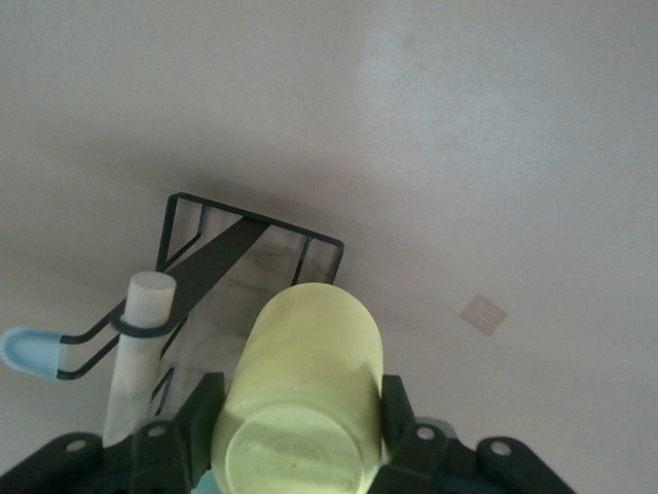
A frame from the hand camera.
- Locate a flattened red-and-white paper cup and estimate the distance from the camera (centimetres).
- no flattened red-and-white paper cup in view
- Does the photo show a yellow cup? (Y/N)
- Y
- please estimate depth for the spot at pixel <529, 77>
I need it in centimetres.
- 25.8cm
